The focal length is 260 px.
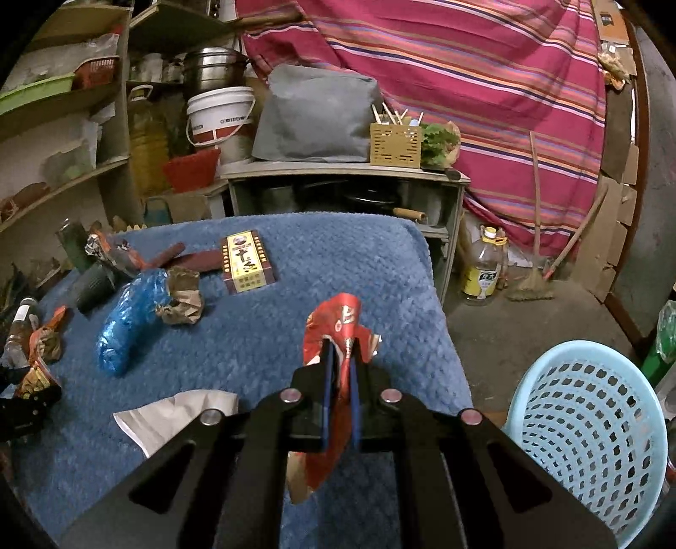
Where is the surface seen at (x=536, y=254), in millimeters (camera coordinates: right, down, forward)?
(1001, -115, 1038)

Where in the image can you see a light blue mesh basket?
(592,431)

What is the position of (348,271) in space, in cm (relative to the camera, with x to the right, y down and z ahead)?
(1.2, -0.7, 31.1)

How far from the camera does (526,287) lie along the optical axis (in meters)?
1.036

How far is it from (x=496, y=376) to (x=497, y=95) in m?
1.134

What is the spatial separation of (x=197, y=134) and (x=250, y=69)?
41.5 cm

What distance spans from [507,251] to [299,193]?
3.362 ft

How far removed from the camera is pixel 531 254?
3.573 feet

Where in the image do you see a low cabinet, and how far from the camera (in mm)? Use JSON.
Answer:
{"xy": [347, 190], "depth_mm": 836}

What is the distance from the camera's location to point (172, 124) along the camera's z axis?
32.17 inches

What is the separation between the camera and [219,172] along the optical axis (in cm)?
86.4

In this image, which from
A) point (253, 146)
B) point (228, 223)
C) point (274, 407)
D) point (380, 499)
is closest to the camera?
point (274, 407)

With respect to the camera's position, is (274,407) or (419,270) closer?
(274,407)

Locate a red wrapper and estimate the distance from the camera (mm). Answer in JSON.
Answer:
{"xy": [334, 325], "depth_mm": 116}

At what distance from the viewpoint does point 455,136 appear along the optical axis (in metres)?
0.788

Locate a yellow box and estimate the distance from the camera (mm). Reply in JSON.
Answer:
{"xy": [247, 262], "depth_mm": 306}

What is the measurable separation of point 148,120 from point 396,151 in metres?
0.961

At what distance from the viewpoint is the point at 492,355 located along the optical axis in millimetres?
792

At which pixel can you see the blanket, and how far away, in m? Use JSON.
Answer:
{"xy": [296, 262], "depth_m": 0.334}

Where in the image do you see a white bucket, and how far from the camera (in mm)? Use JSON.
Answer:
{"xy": [220, 118], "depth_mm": 795}

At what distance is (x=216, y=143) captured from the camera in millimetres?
844

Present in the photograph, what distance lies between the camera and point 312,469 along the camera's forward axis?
87 millimetres

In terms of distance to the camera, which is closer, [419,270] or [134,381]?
[134,381]
